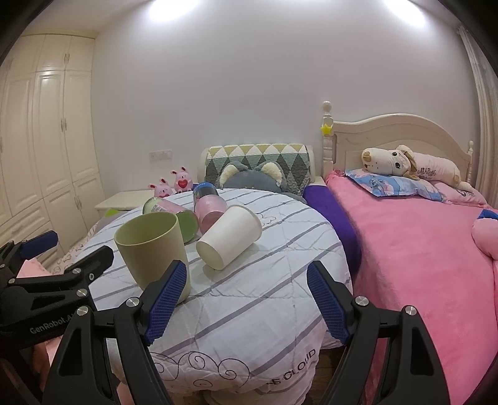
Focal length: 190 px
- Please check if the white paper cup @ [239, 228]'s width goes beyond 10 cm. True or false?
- false
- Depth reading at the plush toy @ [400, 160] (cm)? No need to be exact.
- Close to 87 cm.
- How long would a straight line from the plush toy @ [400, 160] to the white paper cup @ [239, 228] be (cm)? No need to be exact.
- I'd say 118 cm.
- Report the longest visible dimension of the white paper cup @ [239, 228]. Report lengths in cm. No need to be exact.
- I'd put the white paper cup @ [239, 228] at 10 cm.
